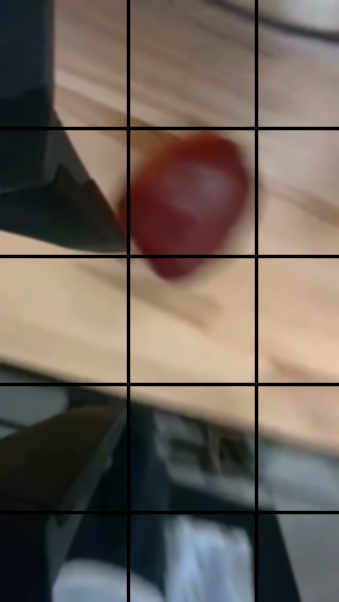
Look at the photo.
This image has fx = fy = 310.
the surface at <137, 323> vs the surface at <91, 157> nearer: The surface at <91, 157>.
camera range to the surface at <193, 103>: 17 cm.
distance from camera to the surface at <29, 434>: 9 cm.
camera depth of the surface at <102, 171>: 20 cm.
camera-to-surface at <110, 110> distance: 18 cm.
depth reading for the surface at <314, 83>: 17 cm.
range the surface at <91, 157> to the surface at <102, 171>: 1 cm.
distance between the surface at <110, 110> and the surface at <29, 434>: 18 cm.
